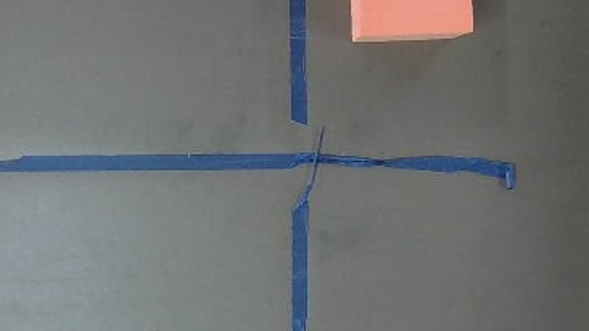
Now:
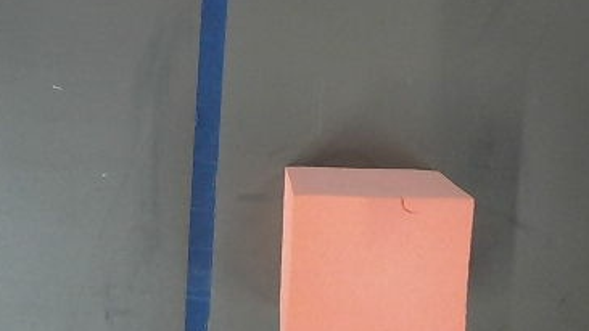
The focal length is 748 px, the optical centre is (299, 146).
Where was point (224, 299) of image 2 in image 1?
[315, 37]
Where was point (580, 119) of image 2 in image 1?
out of view
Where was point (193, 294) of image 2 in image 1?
[295, 35]
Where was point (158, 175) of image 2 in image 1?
out of view
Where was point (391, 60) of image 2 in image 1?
out of view
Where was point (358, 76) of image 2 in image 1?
out of view
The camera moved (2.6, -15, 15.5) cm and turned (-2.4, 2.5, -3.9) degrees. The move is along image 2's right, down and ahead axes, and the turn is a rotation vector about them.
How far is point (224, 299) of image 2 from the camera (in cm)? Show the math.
In image 1: (315, 37)
Lens distortion: small
With the camera's turn undone = (315, 37) rotated by (2.4, -2.5, 3.9) degrees = (291, 5)
Disparity in y = 5 − 299 = -294 px
Pixels from centre = 5 − 146 = -141 px
Depth = (focal length × move down − pixels from centre × move ahead) ÷ disparity = (748 × (-15) − (-141) × 15.5) ÷ (-294) = (-11220 − (-2185.5)) ÷ (-294) = -9034.5 ÷ (-294) = 30.7 cm
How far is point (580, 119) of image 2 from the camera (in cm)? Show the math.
In image 1: out of view, so can't triangulate
Depth by eye ≈ 30.2 cm
